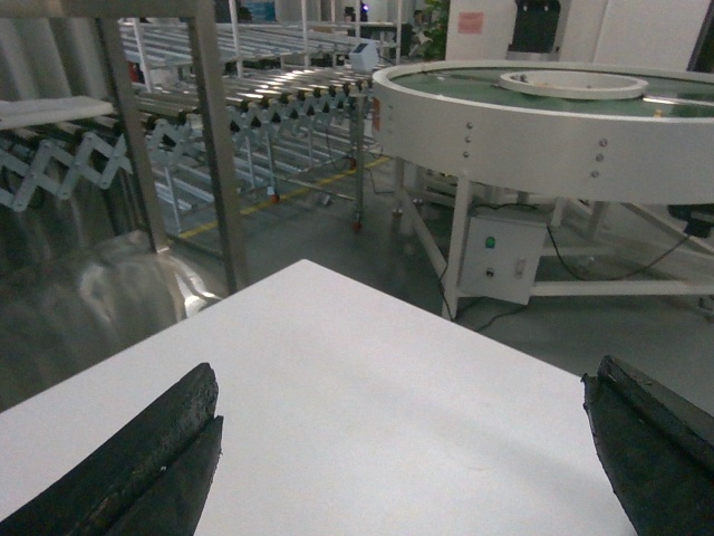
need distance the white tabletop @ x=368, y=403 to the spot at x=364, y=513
0.115 meters
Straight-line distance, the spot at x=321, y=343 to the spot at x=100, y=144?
1.193 meters
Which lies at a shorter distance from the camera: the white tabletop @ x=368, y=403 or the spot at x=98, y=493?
the spot at x=98, y=493
